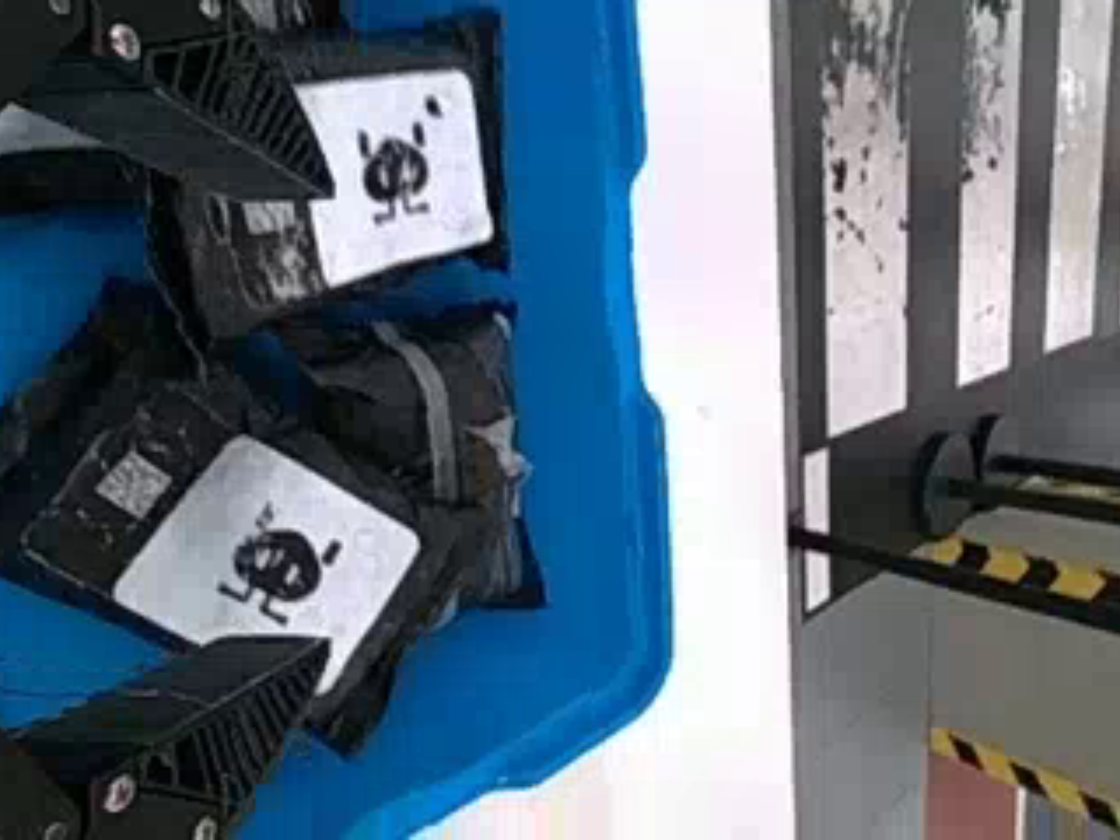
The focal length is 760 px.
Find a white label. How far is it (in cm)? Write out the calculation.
Location: (274, 558)
Edges: (174, 513), (370, 628)
Span in pixels = √((370 - 174)² + (628 - 513)²) = 227 px
Real span ≈ 6.5 cm
Depth = focal length × real span / span in pixels = 760 × 6.5 / 227 = 21.8 cm
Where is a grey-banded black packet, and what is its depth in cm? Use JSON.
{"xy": [411, 376], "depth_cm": 24.4}
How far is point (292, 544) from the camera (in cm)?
22.3
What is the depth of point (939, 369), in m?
2.261
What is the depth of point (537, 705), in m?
0.276
